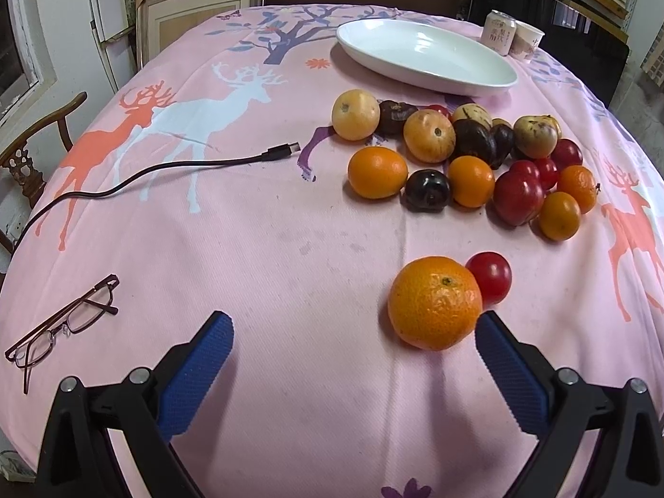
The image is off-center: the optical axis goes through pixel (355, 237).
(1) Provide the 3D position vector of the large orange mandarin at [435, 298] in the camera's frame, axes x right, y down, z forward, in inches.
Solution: (1.4, 1.1, 4.9)
